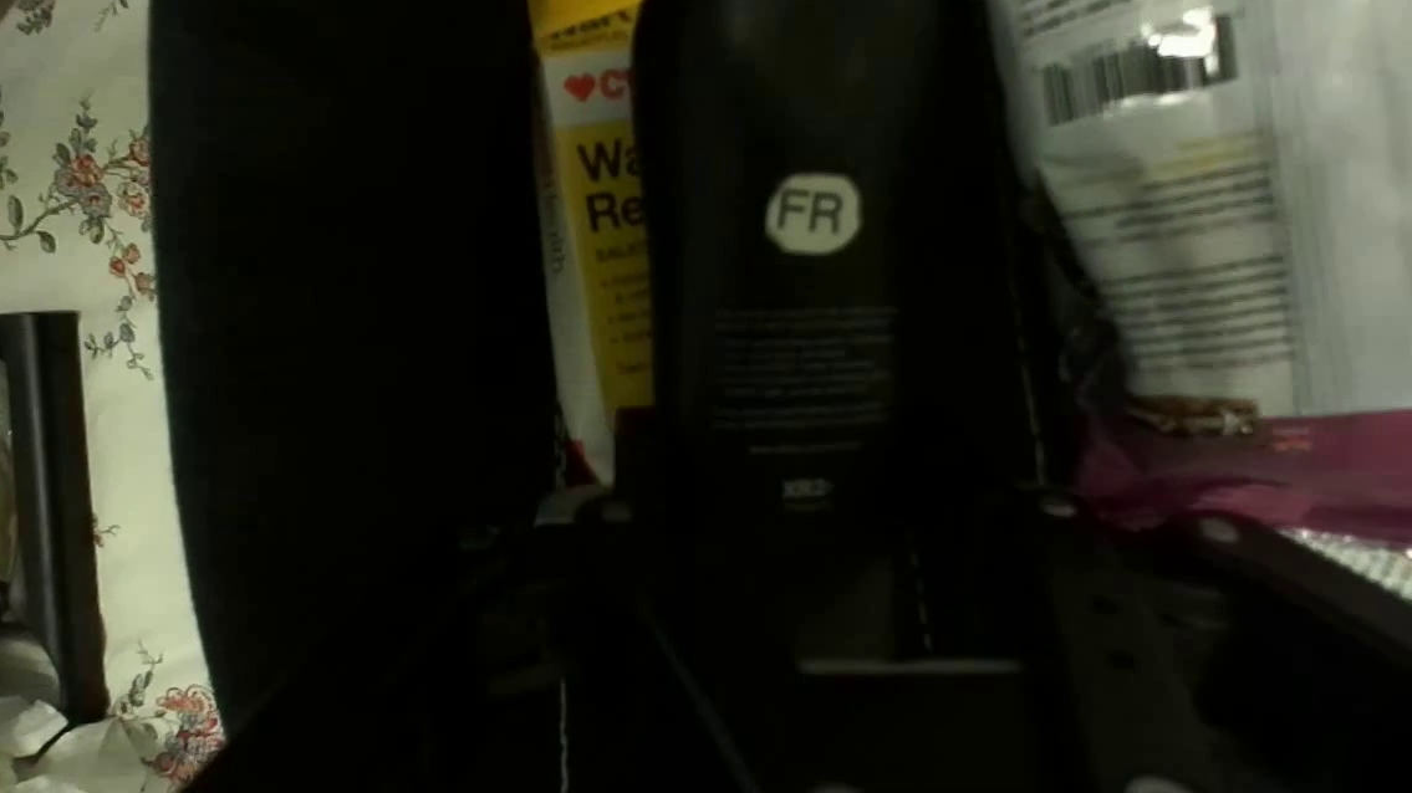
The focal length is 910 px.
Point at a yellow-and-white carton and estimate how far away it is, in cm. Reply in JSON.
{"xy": [594, 233], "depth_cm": 16.2}
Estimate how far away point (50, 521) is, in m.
0.31
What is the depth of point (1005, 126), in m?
0.14
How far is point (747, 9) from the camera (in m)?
0.13
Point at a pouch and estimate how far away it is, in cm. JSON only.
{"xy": [1202, 221], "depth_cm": 12.6}
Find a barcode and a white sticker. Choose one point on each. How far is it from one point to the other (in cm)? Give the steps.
Barcode: at (1138, 70), depth ≈ 12.4 cm
White sticker: at (814, 214), depth ≈ 13.4 cm
Gap in the image plane ≈ 4.5 cm
Depth gap = 13.4 - 12.4 = 1.0 cm
Total distance = √(gap in the image plane² + depth gap²) = √(4.5² + 1.0²) = 4.6 cm
